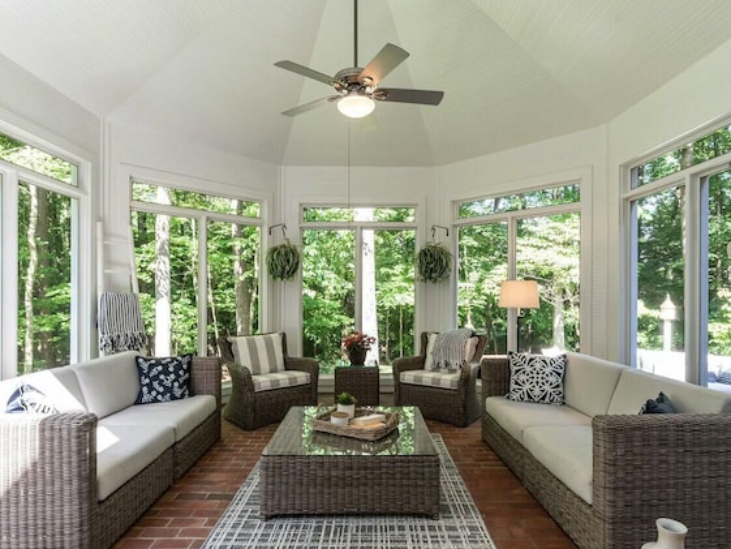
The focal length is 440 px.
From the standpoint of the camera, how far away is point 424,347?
5116 millimetres

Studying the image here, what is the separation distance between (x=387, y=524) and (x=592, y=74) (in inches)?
156

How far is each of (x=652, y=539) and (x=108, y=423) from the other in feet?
10.4

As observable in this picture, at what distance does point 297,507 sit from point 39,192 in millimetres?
3161

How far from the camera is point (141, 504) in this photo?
8.08 feet

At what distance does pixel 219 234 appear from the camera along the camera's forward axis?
527 cm

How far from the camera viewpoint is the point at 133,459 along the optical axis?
2384mm

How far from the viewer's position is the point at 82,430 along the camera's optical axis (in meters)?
1.97

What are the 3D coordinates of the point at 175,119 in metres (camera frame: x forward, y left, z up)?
(4.53, 1.99, 1.62)

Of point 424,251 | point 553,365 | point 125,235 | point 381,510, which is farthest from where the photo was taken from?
point 424,251

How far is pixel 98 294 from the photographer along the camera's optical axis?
4028 millimetres

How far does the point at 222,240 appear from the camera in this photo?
5301mm

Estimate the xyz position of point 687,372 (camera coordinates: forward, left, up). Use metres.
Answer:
(3.39, -2.45, -0.75)

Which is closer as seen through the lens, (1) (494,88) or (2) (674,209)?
(2) (674,209)

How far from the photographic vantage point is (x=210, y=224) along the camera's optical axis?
5183 mm

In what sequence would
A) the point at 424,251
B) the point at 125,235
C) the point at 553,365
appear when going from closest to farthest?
the point at 553,365
the point at 125,235
the point at 424,251

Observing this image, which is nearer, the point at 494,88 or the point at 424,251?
the point at 494,88

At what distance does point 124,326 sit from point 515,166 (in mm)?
4523

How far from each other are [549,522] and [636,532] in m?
0.58

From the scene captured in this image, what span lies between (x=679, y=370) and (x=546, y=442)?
170 centimetres

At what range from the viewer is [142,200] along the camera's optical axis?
15.0ft

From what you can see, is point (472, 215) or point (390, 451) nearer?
point (390, 451)

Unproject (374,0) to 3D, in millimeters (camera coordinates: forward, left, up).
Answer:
(3901, -77, 2423)
